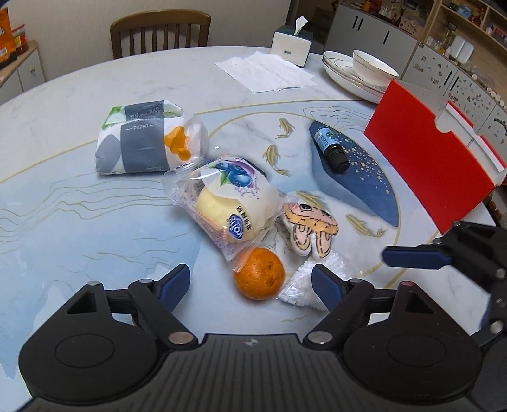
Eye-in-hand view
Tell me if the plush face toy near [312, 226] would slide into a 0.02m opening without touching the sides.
no
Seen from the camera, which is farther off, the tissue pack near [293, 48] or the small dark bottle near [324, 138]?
The tissue pack is the farther one.
